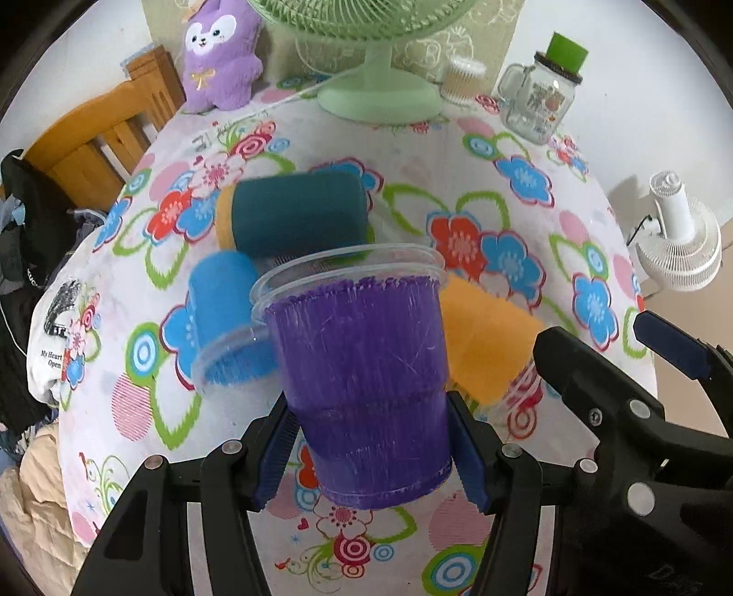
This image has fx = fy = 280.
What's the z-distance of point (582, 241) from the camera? Depth: 254 mm.
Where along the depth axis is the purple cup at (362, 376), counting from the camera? Roughly 79 mm.
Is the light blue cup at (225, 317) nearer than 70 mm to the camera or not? no
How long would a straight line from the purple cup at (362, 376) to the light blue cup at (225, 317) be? About 97 mm.
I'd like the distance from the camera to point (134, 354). 189 mm from the camera.
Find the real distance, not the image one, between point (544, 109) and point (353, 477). Close to 447 mm.
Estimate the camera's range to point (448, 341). Roughly 161 mm.
